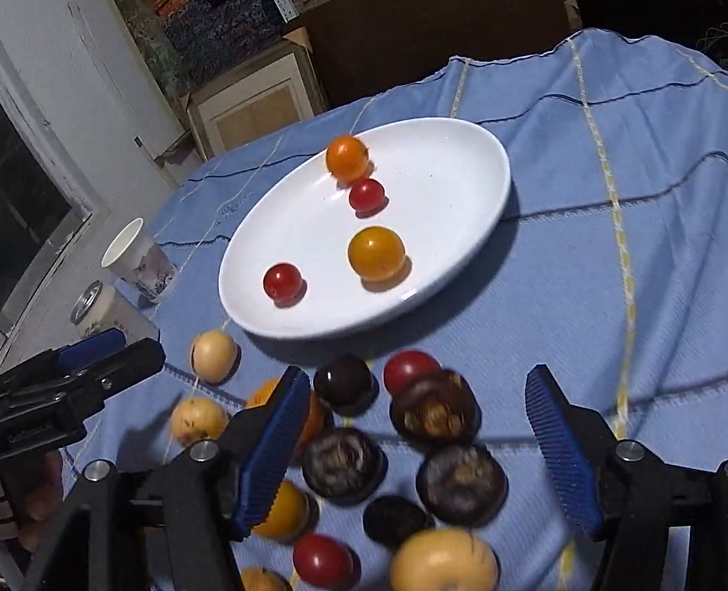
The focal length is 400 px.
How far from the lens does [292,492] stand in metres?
0.184

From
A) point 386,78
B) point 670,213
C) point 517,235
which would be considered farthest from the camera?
point 386,78

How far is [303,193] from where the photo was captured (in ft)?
1.318

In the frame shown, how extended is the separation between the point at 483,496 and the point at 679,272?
14.7cm

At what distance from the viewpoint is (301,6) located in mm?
1099

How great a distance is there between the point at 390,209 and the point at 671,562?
12.43 inches

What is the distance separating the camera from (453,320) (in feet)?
0.786

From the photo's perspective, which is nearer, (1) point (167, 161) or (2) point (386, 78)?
(2) point (386, 78)

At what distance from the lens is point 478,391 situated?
202mm

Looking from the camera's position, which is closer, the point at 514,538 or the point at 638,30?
the point at 514,538

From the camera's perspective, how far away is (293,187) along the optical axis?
1.320 ft

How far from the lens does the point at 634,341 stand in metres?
0.158

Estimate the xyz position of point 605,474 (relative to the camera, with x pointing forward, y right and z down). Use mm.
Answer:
(65, 48, 38)

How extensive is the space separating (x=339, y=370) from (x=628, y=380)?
0.150 meters

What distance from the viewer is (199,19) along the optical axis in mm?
1237

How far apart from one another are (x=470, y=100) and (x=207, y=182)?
0.460 meters

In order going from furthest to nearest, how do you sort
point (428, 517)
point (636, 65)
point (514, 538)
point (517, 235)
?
point (636, 65)
point (517, 235)
point (428, 517)
point (514, 538)

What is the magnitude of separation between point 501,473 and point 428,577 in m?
0.058

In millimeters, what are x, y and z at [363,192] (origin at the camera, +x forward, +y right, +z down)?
(325, -2, -86)

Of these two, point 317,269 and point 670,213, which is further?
point 317,269

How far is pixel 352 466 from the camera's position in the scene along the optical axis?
186mm

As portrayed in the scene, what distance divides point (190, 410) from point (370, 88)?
1.246 m

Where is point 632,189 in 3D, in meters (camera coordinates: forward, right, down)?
(0.231, 0.191, -0.075)
